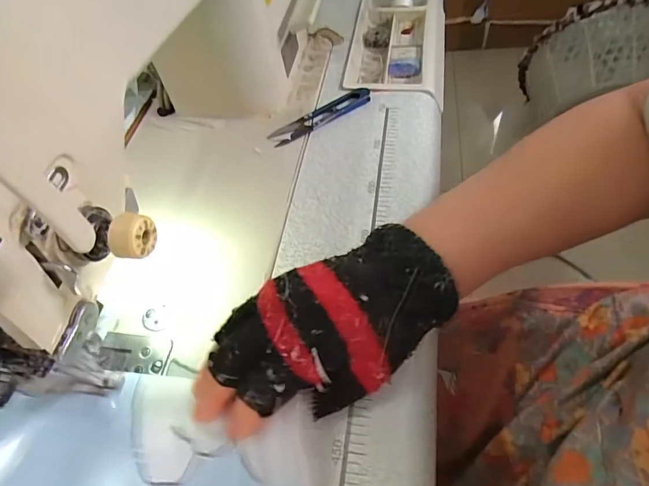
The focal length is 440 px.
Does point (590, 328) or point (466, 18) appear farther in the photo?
point (466, 18)

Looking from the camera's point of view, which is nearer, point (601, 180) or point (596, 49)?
point (601, 180)

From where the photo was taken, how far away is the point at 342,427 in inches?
10.00

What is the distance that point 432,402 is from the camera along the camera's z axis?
0.264m

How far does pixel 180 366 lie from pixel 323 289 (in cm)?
11.6

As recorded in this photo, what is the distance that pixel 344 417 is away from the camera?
25.6 centimetres

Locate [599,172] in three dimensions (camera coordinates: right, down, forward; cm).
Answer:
(17.4, -4.5, 27.4)

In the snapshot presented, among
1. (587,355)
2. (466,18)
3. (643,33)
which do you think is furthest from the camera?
(466,18)

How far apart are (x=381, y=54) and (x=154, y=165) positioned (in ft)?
0.871

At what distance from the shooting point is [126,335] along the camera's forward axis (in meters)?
0.303

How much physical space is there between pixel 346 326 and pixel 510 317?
0.901ft

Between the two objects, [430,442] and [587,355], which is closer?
[430,442]

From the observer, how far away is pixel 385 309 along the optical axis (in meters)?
0.233

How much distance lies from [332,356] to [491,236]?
0.406 ft

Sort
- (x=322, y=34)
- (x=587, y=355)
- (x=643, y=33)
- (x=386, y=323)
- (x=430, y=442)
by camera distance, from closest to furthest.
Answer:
(x=386, y=323) < (x=430, y=442) < (x=587, y=355) < (x=322, y=34) < (x=643, y=33)

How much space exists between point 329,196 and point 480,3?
1514 millimetres

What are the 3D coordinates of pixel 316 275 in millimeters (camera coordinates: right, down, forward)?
(-5, 18, 248)

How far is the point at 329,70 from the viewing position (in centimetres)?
45.9

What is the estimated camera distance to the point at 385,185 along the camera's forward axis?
0.360 m

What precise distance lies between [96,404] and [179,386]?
5.2 cm

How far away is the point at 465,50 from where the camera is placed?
5.484ft

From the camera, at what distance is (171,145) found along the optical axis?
420mm

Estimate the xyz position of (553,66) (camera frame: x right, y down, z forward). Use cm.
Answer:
(62.9, -48.4, 119.2)
